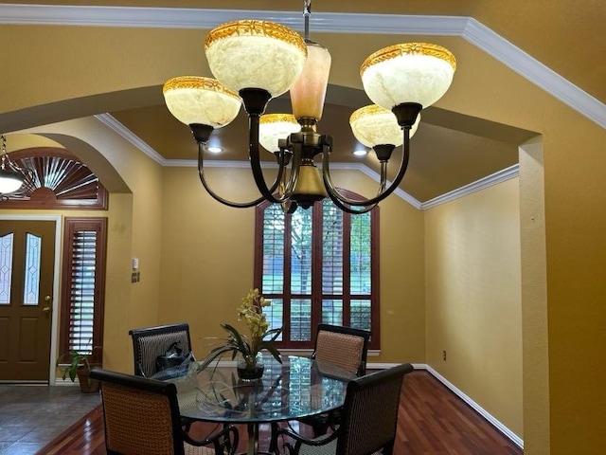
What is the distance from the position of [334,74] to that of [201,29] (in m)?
0.63

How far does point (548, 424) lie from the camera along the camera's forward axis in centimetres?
187

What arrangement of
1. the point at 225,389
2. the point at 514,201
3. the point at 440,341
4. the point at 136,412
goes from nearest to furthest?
the point at 136,412 < the point at 225,389 < the point at 514,201 < the point at 440,341

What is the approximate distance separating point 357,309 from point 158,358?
10.1 feet

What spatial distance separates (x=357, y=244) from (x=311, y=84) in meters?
4.30

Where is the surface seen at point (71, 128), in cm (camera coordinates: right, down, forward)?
(-183, -78, 330)

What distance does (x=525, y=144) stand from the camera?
2.05 metres

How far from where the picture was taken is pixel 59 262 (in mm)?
4746

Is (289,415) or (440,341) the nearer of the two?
(289,415)

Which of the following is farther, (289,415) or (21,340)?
(21,340)

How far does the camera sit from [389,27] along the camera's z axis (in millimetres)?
1898

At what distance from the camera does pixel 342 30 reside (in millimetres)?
1898

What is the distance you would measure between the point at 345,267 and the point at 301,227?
2.60 ft

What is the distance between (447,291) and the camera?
15.9 ft

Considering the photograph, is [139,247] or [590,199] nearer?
[590,199]

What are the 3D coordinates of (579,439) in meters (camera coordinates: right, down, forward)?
(1.23, 0.95, 1.87)

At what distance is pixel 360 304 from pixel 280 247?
130 centimetres

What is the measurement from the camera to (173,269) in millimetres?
5453

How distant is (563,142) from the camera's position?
6.42 ft

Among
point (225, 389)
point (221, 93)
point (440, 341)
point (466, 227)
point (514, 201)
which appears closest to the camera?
point (221, 93)

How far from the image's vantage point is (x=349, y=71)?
6.26ft

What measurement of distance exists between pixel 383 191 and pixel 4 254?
4945mm

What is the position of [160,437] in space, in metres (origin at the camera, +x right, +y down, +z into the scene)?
(-0.62, 0.91, 1.81)
